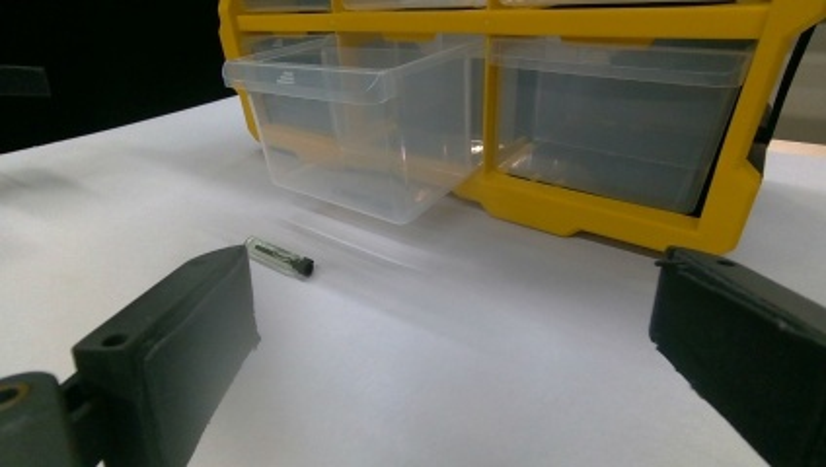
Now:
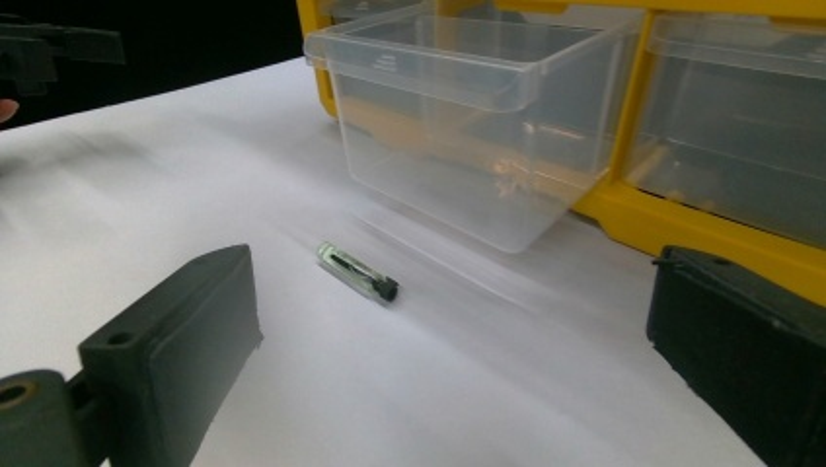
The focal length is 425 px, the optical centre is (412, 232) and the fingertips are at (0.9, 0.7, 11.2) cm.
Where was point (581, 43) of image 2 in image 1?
[431, 56]
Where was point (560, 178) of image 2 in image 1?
[441, 169]
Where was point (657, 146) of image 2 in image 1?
[525, 144]
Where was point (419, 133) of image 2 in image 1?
[333, 146]
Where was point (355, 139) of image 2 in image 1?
[280, 157]
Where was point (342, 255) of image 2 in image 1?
[266, 244]
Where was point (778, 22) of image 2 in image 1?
[570, 40]
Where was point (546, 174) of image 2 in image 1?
[430, 167]
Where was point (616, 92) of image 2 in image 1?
[476, 98]
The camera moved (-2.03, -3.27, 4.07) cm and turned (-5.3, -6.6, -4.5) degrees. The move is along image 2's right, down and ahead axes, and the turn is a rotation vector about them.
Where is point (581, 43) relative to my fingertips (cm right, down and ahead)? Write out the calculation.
Same point in image 1: (431, 56)
Lens distortion: small
Without the rotation = (431, 56) rotated by (5.3, 6.6, 4.5) degrees = (499, 9)
Shift in x = 499 - 581 = -82 px
Pixels from centre = 499 - 412 = 87 px
Depth = (focal length × move right - pixels from centre × move ahead) / shift = (425 × (-2.03) - 87 × 4.07) / (-82) = (-862.75 - 354.09) / (-82) = -1216.84 / (-82) = 14.8 cm
Right of the camera = (x - centre x) × depth / focal length = (581 - 412) × 14.8 / 425 = 5.9 cm
Down from the camera = (y - centre y) × depth / focal length = (43 - 232) × 14.8 / 425 = -6.6 cm
Offset = (right, down, depth) - fingertips = (5.9, -6.6, 14.8) - (0.9, 0.7, 11.2) = (5.0, -7.3, 3.6) cm
Between the fingers? no
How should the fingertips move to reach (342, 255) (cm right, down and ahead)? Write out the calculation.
Same point in image 1: (266, 244)
Lens distortion: small
Without the rotation = (266, 244) rotated by (5.3, 6.6, 4.5) degrees = (320, 196)
Shift in y = 196 - 255 = -59 px
Pixels from centre = 196 - 232 = -36 px
Depth = (focal length × move down - pixels from centre × move ahead) / shift = (425 × (-3.27) - (-36) × 4.07) / (-59) = (-1389.75 - (-146.52)) / (-59) = -1243.23 / (-59) = 21.1 cm
Right of the camera = (x - centre x) × depth / focal length = (342 - 412) × 21.1 / 425 = -3.5 cm
Down from the camera = (y - centre y) × depth / focal length = (255 - 232) × 21.1 / 425 = 1.1 cm
Offset = (right, down, depth) - fingertips = (-3.5, 1.1, 21.1) - (0.9, 0.7, 11.2) = (-4.4, 0.4, 9.9) cm
Between the fingers? no
